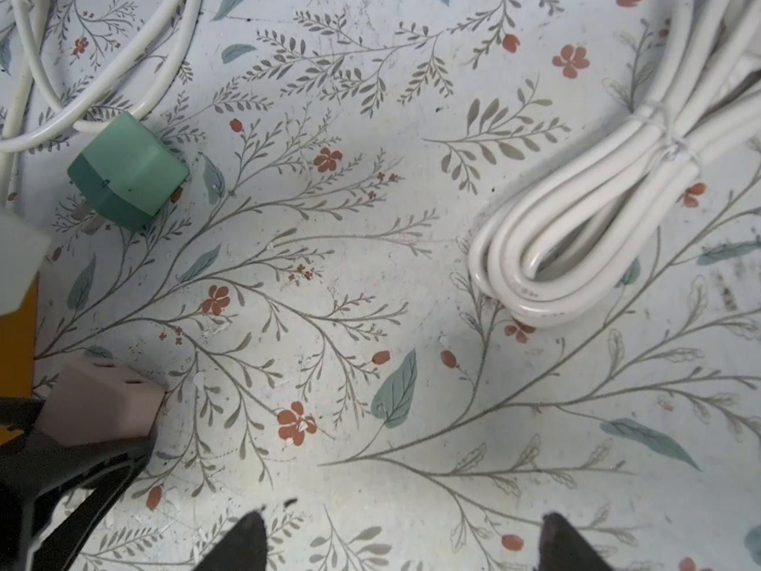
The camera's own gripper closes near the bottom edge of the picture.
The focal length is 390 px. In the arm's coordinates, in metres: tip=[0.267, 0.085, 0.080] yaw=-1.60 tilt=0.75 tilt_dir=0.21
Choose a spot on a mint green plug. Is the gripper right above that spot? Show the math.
Mint green plug: pixel (124, 171)
Where the gripper would land: (444, 491)
Gap right in the picture ≈ -0.160 m
Gap up in the picture ≈ 0.141 m
Picture right, in the arm's axes = (cos(yaw), sin(yaw)) = (cos(-1.60), sin(-1.60)) = (-0.029, -1.000)
Picture up, in the arm's axes = (-sin(yaw), cos(yaw)) = (1.000, -0.029)
Move = gap right × picture right + gap up × picture up = -0.160 × (-0.029, -1.000) + 0.141 × (1.000, -0.029) = (0.146, 0.156) m
New position = tip + move = (0.267, 0.085) + (0.146, 0.156) = (0.413, 0.241) m
Distance to move = √(0.146² + 0.156²) = 0.214 m
Lined up (within 0.02 m)? 0.214 ≥ 0.02, so no
